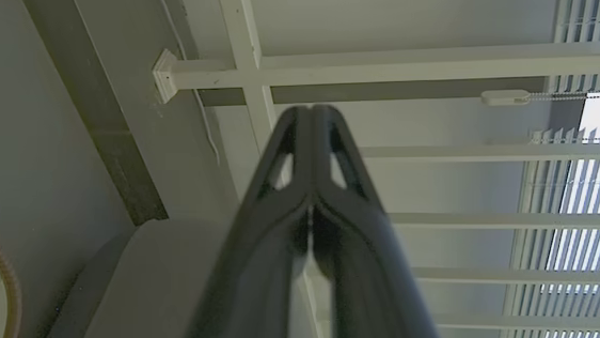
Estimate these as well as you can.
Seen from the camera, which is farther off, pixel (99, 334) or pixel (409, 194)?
pixel (409, 194)
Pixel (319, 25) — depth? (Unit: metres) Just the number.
1.045
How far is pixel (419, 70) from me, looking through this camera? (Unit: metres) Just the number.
0.813
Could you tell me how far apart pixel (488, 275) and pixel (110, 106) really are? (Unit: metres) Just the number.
0.923
